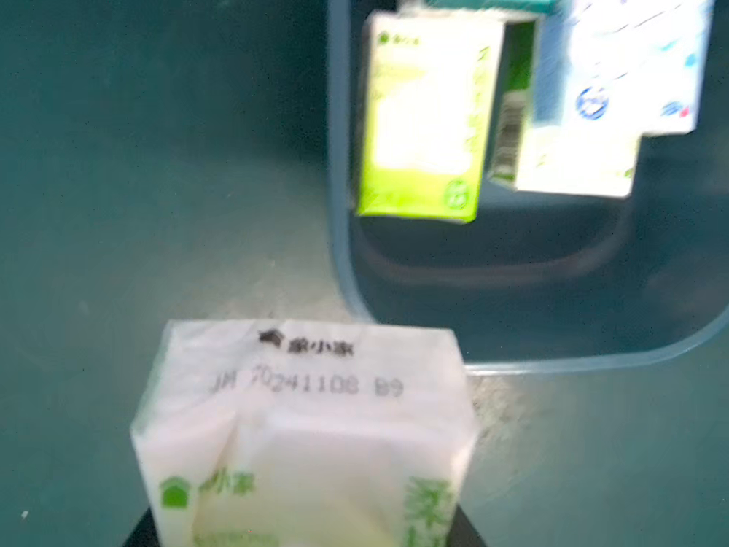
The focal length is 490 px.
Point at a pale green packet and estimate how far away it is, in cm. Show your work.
Pixel: (431, 55)
Endpoints: (363, 111), (489, 118)
Apparent size = √((489 - 363)² + (118 - 111)²) = 126 px
True size ≈ 5.2 cm
Depth = focal length · true size / apparent size = 490 · 5.2 / 126 = 20.2 cm
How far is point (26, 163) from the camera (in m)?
0.214
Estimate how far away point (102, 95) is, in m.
0.211
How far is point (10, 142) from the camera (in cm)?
21.2
